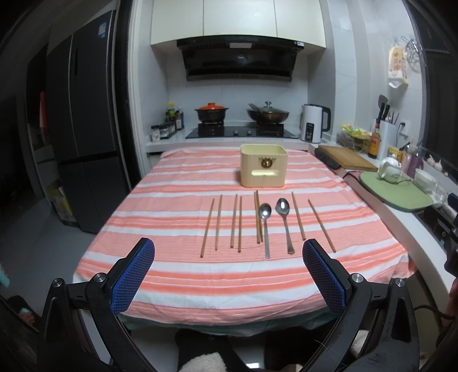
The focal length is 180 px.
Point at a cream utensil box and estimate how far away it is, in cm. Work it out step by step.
Position in the image: (263, 163)
Opposite edges: (240, 166), (286, 166)
Apparent size = 286 - 240 = 46 px
True size ≈ 16.1 cm
Depth = focal length × true size / apparent size = 180 × 16.1 / 46 = 63.0 cm
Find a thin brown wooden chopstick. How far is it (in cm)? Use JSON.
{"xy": [296, 208], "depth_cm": 50.4}
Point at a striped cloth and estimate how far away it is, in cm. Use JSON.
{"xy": [228, 287], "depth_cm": 28.6}
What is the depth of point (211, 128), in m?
1.21
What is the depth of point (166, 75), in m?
1.25
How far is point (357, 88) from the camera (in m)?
0.83
